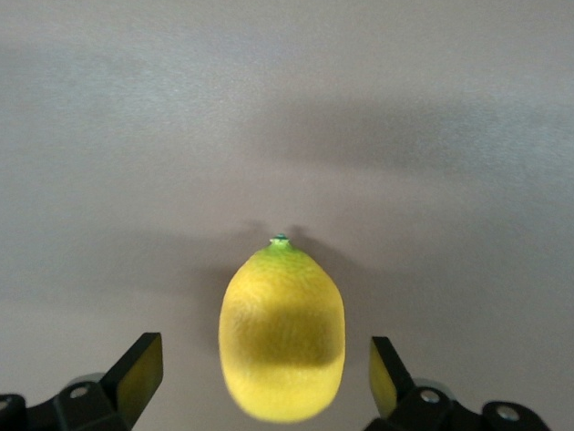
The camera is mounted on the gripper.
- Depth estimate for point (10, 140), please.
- 18.8 cm from the camera.
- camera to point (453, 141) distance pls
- It's roughly 17.8 cm from the lens.
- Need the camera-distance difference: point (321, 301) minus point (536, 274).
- Just about -3.7 cm.
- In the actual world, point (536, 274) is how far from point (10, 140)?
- I'd say 29.6 cm.
